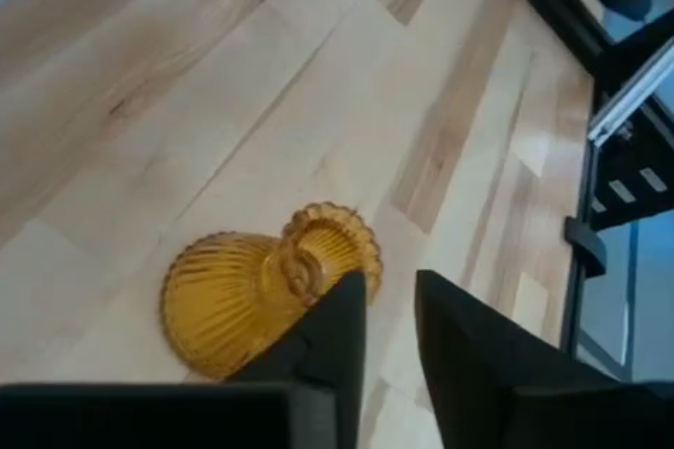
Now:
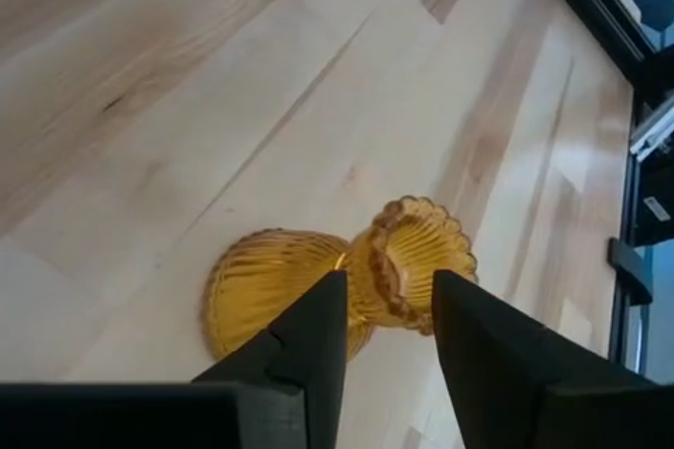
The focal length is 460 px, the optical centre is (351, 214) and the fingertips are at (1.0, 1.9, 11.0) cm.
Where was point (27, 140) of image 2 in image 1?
[46, 141]
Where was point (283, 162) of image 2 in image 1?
[262, 155]
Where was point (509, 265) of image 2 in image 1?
[467, 244]
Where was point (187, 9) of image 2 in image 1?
[176, 23]
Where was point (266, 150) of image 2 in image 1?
[247, 145]
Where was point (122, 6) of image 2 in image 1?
[121, 23]
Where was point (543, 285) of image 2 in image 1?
[500, 261]
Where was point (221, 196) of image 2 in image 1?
[209, 185]
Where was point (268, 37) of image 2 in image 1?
[247, 45]
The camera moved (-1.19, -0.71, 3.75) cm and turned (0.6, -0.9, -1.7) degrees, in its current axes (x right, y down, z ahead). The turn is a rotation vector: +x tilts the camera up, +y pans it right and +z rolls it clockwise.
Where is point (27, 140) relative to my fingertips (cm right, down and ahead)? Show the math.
In image 1: (46, 141)
Lens distortion: small
Without the rotation = (46, 141) rotated by (-0.6, 0.9, 1.7) degrees = (59, 138)
Disparity in x = 59 - 27 = 32 px
Pixels from centre = 59 - 351 = -292 px
Depth = (focal length * move right - pixels from centre * move ahead) / disparity = (460 * (-1.19) - (-292) * 3.75) / 32 = (-547.4 - (-1095)) / 32 = 547.6 / 32 = 17.1 cm
Right of the camera = (x - centre x) * depth / focal length = (27 - 351) * 17.1 / 460 = -12.0 cm
Down from the camera = (y - centre y) * depth / focal length = (140 - 214) * 17.1 / 460 = -2.8 cm
Offset = (right, down, depth) - fingertips = (-12.0, -2.8, 17.1) - (1.0, 1.9, 11.0) = (-13.0, -4.7, 6.1) cm
Would closing now pinch that exact spot? no
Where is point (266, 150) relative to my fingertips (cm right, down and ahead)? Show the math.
In image 1: (247, 145)
Lens distortion: small
Without the rotation = (247, 145) rotated by (-0.6, 0.9, 1.7) degrees = (257, 147)
Disparity in x = 257 - 266 = -9 px, too small to triangulate
Depth by eye: about 22.8 cm
Right of the camera = (x - centre x) * depth / focal length = (266 - 351) * 22.8 / 460 = -4.2 cm
Down from the camera = (y - centre y) * depth / focal length = (150 - 214) * 22.8 / 460 = -3.2 cm
Offset = (right, down, depth) - fingertips = (-4.2, -3.2, 22.8) - (1.0, 1.9, 11.0) = (-5.2, -5.1, 11.8) cm
Would closing now pinch that exact spot? no
